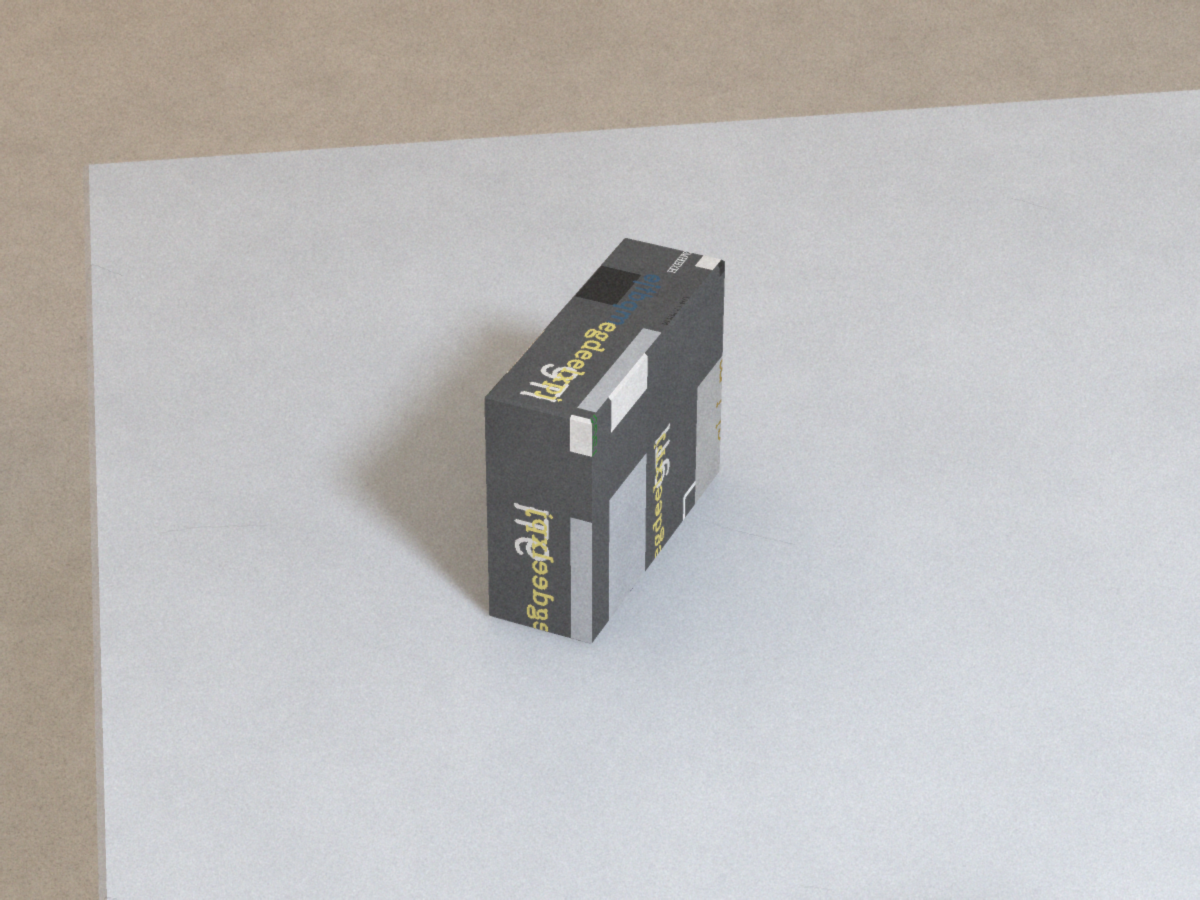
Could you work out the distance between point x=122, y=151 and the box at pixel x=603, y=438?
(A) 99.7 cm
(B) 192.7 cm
B
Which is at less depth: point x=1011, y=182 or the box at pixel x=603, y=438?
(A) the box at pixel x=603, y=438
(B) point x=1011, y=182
A
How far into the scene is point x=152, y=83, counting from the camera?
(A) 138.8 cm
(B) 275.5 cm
B
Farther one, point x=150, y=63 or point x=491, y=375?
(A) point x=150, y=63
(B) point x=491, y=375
A
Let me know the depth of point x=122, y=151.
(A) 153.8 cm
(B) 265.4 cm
B
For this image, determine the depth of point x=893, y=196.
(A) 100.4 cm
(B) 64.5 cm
A
